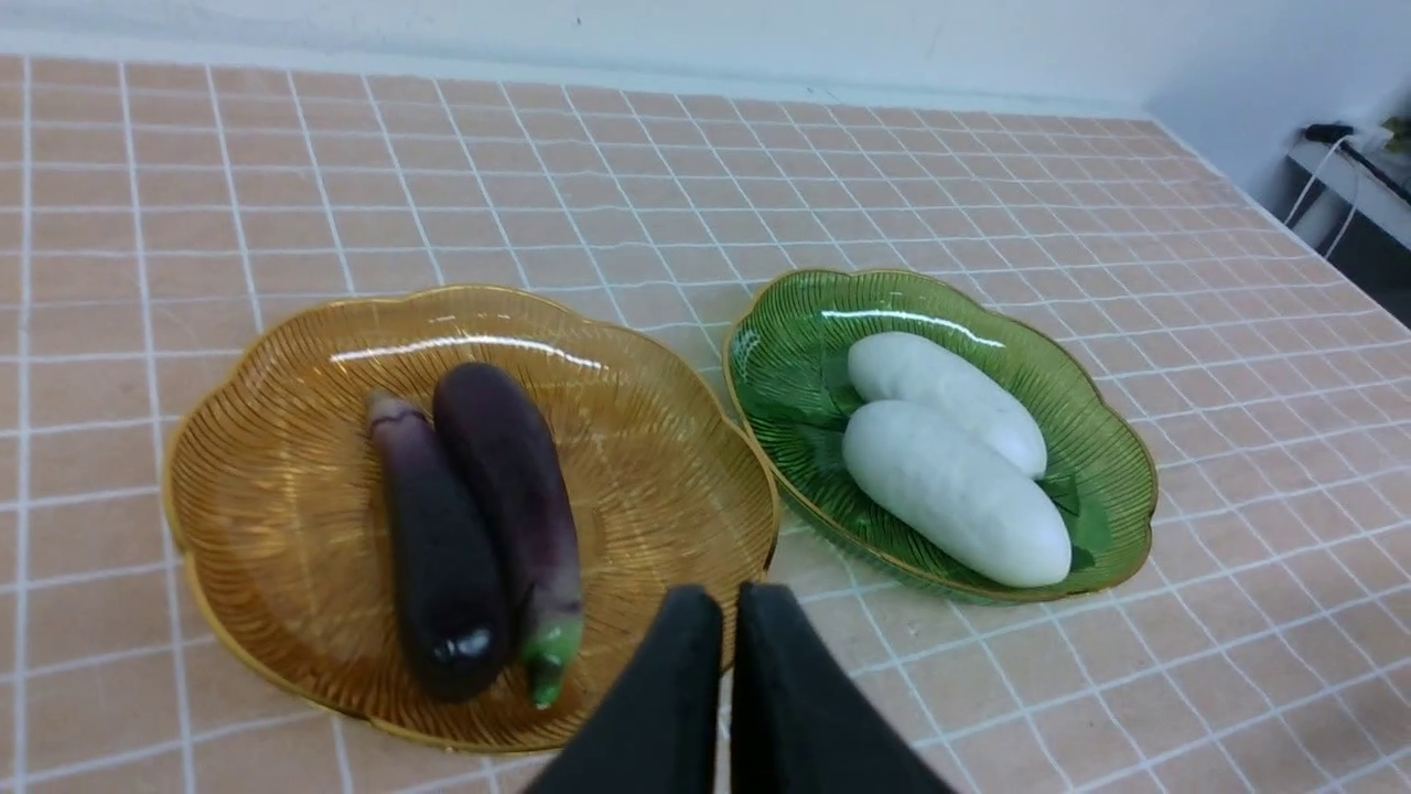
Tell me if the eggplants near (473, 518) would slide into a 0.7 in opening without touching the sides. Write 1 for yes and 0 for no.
0
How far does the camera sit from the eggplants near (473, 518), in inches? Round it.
16 in.
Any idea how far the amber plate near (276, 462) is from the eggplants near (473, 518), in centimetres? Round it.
9 cm.
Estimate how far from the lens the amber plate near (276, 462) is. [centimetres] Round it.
43 cm.
